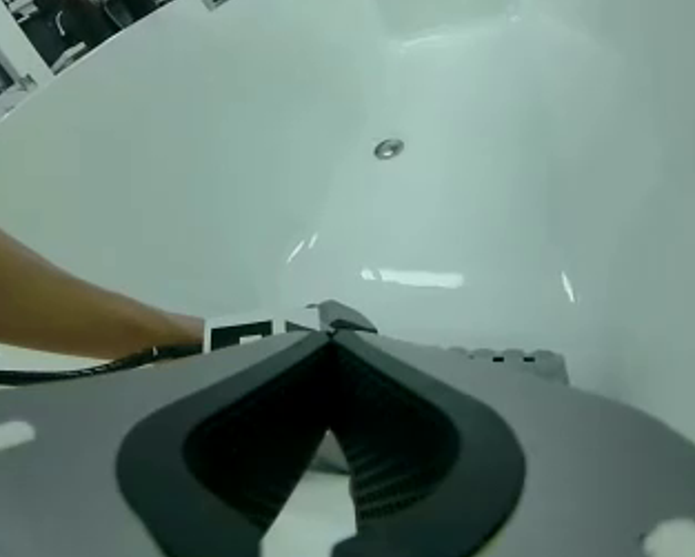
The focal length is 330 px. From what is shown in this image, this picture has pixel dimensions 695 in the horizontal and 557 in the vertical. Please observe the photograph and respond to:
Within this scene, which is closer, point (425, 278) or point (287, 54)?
point (425, 278)

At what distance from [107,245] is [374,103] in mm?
734

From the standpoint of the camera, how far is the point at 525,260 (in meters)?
0.47

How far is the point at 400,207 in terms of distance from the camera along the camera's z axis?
0.62 meters

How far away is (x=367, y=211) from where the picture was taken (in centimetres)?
64.7

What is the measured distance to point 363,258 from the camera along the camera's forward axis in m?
0.60

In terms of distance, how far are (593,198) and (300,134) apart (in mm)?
607

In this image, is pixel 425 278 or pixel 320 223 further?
pixel 320 223

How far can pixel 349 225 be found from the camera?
652mm

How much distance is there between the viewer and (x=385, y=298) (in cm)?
54.4

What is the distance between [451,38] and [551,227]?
77.2 cm

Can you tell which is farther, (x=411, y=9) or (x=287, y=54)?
(x=411, y=9)

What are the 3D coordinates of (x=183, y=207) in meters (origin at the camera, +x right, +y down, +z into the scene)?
(-0.274, -0.106, 0.513)

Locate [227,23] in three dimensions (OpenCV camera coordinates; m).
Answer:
(-0.242, -0.485, 0.499)

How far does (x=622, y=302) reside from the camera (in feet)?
1.21

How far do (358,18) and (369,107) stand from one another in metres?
0.36

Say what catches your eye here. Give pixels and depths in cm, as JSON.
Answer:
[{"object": "overflow fitting", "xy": [389, 145], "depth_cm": 71.4}]

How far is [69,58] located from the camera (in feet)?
5.00
